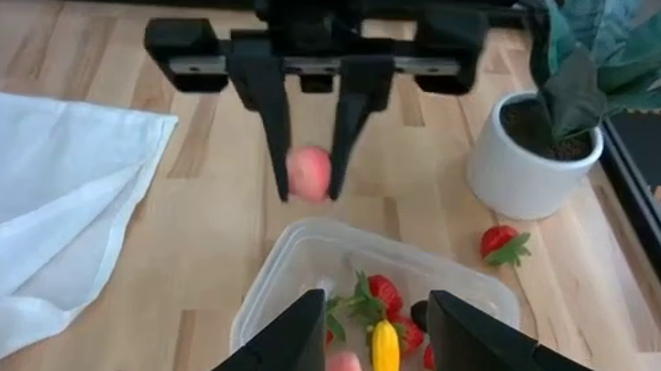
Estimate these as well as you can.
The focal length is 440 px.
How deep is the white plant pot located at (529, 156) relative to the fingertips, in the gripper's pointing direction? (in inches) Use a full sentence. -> The remaining forward travel before the fingers are even with the white plant pot located at (529, 156) is 10.2 inches.
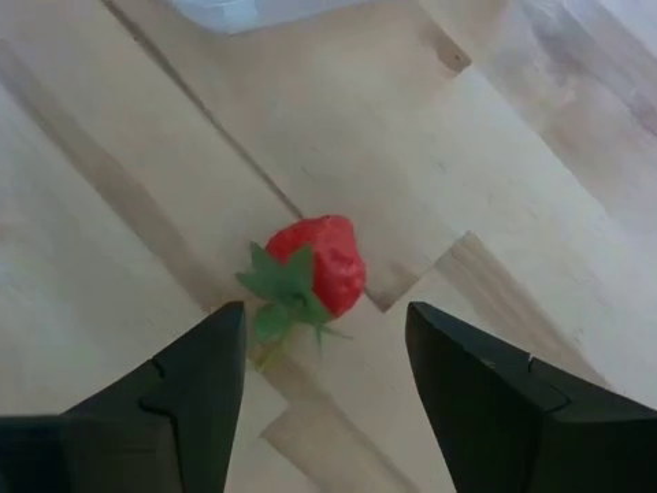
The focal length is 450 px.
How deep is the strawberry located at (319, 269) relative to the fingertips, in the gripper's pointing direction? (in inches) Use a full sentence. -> The remaining forward travel before the fingers are even with the strawberry located at (319, 269) is 0.7 inches.
